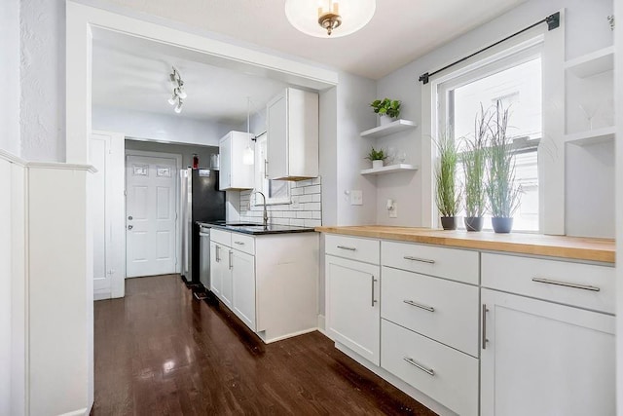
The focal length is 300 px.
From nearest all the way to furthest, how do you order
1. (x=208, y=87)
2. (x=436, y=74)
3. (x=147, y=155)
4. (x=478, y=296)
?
(x=478, y=296)
(x=436, y=74)
(x=208, y=87)
(x=147, y=155)

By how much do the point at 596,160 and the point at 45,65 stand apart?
293 centimetres

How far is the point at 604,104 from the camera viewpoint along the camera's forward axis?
1.52 m

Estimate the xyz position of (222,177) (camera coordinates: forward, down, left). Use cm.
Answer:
(454, -45, 134)

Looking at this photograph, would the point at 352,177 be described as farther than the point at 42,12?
Yes

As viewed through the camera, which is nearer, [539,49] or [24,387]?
[24,387]

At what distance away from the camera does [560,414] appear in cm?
112

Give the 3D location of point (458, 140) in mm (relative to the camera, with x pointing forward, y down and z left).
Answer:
(2273, -504, -1100)

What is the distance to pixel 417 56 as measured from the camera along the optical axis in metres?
2.48

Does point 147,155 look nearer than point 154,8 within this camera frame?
No

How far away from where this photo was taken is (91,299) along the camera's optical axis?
1689mm

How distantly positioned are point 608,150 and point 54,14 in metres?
2.99

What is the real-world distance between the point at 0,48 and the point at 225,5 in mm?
1123

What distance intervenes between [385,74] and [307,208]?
1466 mm

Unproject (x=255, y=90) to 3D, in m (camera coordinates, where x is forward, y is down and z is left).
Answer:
(3.43, -1.33, 0.63)

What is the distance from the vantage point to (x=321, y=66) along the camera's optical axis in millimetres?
2615

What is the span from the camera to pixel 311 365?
83.3 inches

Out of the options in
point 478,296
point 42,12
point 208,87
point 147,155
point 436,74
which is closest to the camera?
point 478,296

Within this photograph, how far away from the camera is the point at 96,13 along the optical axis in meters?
1.76

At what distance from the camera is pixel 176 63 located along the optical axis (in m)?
2.78

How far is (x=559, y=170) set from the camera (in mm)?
1664

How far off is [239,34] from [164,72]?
4.05 feet

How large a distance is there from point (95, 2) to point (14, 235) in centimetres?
138
